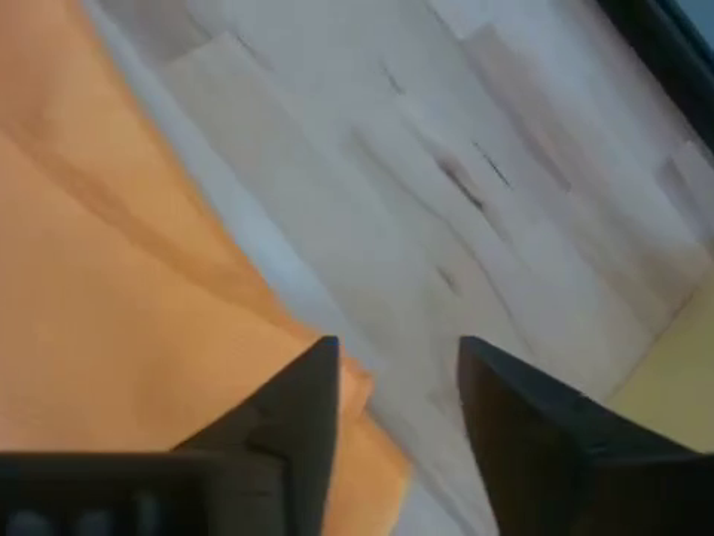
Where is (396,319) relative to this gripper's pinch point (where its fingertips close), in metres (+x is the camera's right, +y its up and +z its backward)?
(0.006, -0.002, -0.088)

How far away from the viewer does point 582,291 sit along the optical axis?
0.228 metres

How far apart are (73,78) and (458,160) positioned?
0.525ft

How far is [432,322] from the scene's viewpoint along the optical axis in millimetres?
202

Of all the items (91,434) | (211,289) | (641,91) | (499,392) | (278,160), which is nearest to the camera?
(499,392)

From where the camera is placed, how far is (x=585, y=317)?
0.225 metres

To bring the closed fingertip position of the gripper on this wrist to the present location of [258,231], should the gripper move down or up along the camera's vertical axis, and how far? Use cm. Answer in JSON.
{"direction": "up", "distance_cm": 3.3}

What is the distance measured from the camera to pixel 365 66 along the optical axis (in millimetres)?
217

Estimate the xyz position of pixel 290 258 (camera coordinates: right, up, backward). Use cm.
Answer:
(-2.6, 0.4, -18.9)

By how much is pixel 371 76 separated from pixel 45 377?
17.3 centimetres

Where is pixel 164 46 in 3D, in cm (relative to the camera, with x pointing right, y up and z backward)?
(-7.7, 8.8, -19.1)

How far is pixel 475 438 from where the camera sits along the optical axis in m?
0.093

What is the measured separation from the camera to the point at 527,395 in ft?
0.244

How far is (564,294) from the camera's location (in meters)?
0.224

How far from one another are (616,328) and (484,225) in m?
0.083

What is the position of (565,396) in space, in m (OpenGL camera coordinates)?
(0.032, -0.020, -0.074)

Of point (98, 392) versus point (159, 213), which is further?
point (159, 213)

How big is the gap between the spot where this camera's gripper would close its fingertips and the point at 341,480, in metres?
0.084

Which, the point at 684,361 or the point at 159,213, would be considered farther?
the point at 684,361

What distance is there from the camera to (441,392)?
0.646 ft

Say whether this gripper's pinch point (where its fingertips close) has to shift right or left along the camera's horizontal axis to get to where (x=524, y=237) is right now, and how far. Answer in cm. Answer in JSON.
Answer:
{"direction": "right", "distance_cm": 6.8}

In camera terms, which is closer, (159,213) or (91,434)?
(91,434)

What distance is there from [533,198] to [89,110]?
192 millimetres

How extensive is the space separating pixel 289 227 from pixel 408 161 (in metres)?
0.062

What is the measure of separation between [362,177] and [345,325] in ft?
0.207

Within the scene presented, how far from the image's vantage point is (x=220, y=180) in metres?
0.187

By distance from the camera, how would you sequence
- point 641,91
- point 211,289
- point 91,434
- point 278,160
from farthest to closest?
point 641,91, point 278,160, point 211,289, point 91,434
